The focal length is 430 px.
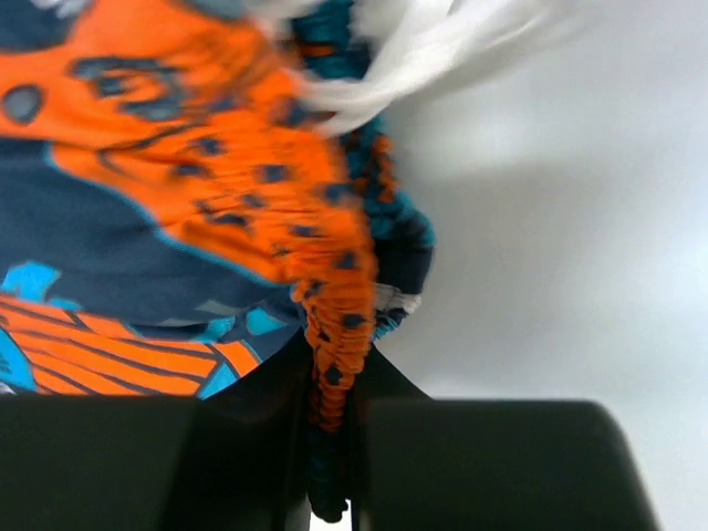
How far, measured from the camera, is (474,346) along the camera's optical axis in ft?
0.471

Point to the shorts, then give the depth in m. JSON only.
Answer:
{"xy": [222, 210], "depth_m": 0.115}

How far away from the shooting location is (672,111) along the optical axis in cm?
9.1

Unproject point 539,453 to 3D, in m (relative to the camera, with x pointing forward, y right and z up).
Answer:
(0.031, 0.013, -0.013)

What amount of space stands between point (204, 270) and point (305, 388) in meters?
0.058

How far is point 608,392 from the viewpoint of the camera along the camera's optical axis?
0.138 m

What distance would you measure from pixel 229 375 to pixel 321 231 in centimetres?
8.4

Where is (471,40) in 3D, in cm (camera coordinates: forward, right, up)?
(9.4, 2.6, 5.1)

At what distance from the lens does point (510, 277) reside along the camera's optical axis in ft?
0.409

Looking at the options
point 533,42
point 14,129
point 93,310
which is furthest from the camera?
point 93,310

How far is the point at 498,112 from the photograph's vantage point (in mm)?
101

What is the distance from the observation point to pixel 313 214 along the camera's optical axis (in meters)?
0.099

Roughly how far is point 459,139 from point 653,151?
43 millimetres

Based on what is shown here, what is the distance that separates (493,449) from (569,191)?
0.093 metres

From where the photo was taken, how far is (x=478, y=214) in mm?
116

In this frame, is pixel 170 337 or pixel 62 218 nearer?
pixel 62 218

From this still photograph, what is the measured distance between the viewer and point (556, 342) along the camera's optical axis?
0.437 ft

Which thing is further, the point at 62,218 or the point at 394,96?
the point at 62,218
